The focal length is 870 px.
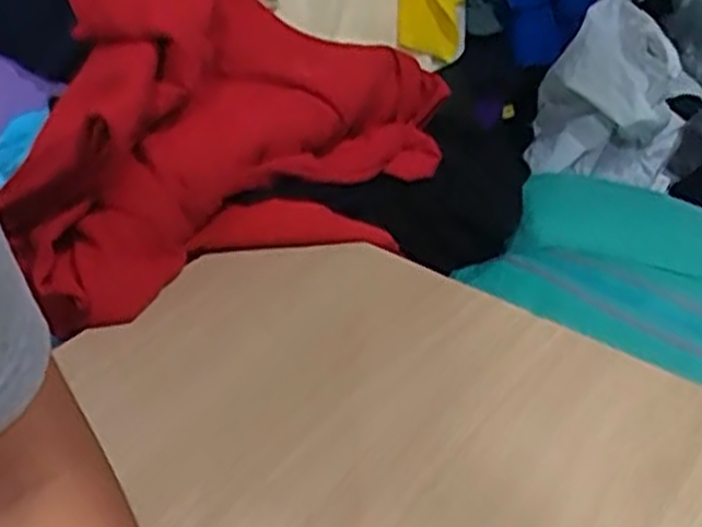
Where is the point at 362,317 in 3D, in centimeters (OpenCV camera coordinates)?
(1.0, 4.9, 78.9)

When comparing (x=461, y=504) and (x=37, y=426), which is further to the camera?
(x=461, y=504)

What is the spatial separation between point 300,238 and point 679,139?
0.848 m

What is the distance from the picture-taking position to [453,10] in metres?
1.283

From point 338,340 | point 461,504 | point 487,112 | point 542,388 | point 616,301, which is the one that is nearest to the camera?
point 461,504

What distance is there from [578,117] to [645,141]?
0.111 meters

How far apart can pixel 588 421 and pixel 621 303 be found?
35.0 centimetres

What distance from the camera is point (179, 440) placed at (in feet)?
2.173

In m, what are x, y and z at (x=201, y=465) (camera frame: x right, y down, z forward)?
(-0.109, 0.147, 0.639)

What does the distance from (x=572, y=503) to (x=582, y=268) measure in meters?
0.458

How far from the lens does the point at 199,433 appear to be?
0.668 metres

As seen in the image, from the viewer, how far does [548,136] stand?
1474mm

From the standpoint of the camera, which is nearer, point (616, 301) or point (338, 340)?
point (338, 340)

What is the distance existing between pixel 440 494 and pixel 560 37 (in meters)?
1.097

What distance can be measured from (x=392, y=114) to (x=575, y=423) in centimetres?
49.8

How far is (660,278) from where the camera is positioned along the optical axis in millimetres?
994

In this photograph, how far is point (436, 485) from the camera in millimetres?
629

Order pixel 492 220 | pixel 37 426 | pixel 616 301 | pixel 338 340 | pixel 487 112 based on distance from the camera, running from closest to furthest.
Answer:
pixel 37 426, pixel 338 340, pixel 616 301, pixel 492 220, pixel 487 112

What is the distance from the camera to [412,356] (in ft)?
2.449

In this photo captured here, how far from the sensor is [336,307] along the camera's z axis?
2.618 ft

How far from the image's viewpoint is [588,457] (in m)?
0.632

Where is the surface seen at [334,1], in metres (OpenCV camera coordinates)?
(-0.024, -0.366, 1.209)

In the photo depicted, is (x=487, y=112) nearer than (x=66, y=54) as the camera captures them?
No
